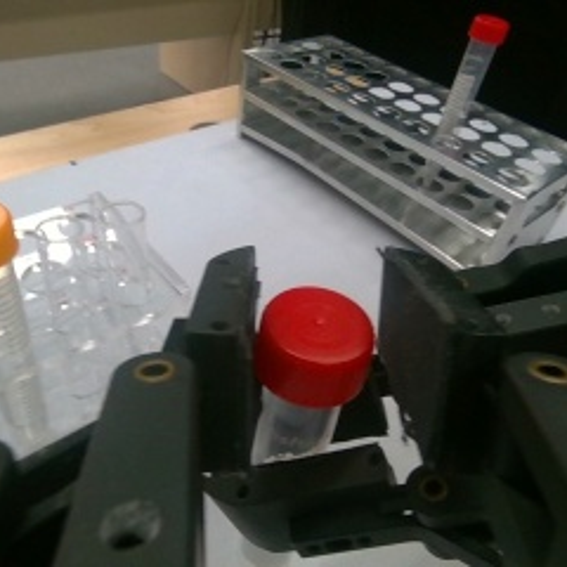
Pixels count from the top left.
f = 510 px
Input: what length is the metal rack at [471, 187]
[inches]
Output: I'd put the metal rack at [471, 187] at 10.0 in.
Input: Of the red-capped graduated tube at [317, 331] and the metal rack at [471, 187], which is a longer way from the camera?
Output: The metal rack is further.
